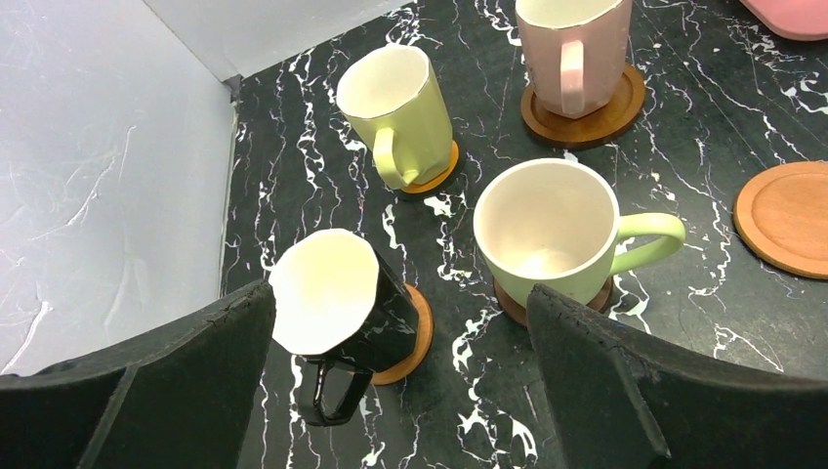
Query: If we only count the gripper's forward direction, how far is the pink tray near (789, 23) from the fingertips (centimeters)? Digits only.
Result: 28.7
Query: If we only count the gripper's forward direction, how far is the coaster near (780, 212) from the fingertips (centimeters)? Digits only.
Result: 11.9
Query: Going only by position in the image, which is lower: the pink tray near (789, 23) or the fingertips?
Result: the fingertips
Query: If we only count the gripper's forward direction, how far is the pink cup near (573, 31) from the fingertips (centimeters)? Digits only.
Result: 21.8
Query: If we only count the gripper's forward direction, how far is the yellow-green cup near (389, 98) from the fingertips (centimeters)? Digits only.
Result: 23.2
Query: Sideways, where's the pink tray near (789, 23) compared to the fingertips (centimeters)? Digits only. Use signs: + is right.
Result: 32.9
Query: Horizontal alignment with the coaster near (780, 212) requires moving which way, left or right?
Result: right
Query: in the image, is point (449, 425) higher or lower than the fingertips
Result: lower
